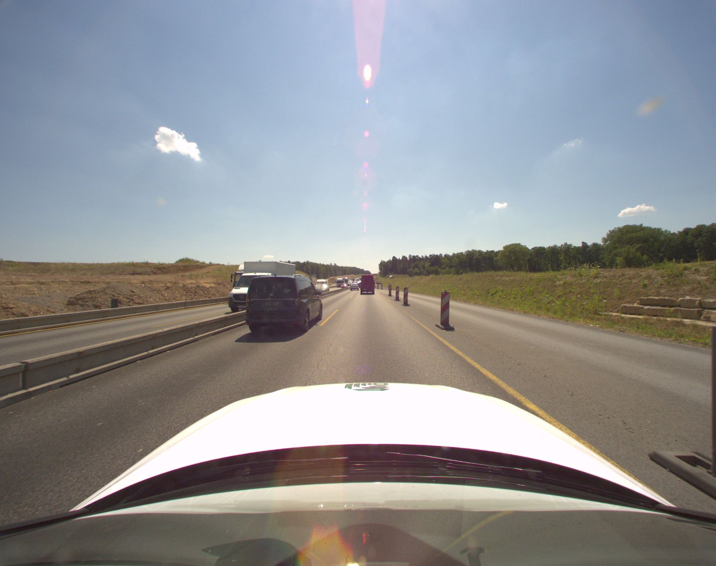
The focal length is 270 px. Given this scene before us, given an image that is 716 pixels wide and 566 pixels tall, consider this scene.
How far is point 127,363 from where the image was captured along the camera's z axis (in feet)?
17.2

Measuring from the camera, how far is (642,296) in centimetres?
1181

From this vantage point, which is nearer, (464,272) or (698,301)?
(698,301)

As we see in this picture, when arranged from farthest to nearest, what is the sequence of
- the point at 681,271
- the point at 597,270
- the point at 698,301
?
the point at 597,270
the point at 681,271
the point at 698,301

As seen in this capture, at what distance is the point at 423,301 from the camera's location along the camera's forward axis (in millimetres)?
21237

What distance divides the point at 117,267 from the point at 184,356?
243 ft

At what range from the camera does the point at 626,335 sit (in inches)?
292

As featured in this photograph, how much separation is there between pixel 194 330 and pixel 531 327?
10.4m

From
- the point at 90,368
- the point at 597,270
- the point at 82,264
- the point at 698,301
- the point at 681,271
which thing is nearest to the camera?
the point at 90,368

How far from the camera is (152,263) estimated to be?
222ft

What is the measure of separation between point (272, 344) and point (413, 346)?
11.6 ft

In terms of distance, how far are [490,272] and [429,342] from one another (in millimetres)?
27968

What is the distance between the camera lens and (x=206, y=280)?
225ft

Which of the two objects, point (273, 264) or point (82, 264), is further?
point (82, 264)

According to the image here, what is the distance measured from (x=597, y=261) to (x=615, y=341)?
1230 cm

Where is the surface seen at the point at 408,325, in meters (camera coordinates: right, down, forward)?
(1.60, 1.54, 9.41)

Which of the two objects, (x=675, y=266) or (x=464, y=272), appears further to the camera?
(x=464, y=272)

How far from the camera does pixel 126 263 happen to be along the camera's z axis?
6196 centimetres

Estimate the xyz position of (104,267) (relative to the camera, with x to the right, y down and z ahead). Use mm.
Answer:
(-55820, -2909, 57784)

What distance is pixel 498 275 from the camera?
2761 cm

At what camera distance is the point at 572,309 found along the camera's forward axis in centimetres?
1393

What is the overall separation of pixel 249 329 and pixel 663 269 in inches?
713

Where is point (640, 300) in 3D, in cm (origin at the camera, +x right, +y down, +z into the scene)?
(1195, 83, 1155)
